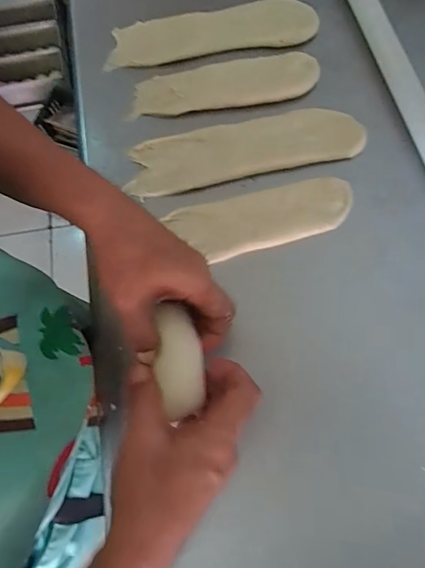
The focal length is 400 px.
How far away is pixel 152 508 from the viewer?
0.828 feet

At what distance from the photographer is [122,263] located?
0.956ft

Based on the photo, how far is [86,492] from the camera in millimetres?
433

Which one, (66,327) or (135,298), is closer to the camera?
(135,298)

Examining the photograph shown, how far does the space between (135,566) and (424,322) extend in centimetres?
35.6

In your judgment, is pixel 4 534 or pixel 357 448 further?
pixel 357 448

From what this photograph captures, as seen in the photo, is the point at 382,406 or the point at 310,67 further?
the point at 310,67

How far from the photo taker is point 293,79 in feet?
1.56

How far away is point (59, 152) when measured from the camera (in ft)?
0.99

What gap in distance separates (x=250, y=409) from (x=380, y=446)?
7.85 inches

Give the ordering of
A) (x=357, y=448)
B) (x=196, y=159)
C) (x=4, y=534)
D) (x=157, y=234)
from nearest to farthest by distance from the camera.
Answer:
(x=4, y=534), (x=157, y=234), (x=357, y=448), (x=196, y=159)

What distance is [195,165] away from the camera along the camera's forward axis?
0.47 meters

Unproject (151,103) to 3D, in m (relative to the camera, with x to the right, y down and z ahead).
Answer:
(-0.075, -0.227, 0.495)

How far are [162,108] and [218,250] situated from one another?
206 mm

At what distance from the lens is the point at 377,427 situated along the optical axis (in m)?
0.42

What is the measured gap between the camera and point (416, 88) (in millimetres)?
453

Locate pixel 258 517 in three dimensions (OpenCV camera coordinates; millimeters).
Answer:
(46, 228, 403)

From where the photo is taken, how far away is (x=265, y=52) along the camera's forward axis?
510 mm

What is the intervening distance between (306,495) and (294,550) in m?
0.05

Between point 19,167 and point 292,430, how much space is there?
0.36 meters

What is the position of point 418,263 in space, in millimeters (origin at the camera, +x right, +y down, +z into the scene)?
(230, -23, 430)

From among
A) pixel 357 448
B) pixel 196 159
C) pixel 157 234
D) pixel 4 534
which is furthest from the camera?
pixel 196 159

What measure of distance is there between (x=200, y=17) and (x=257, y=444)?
541mm
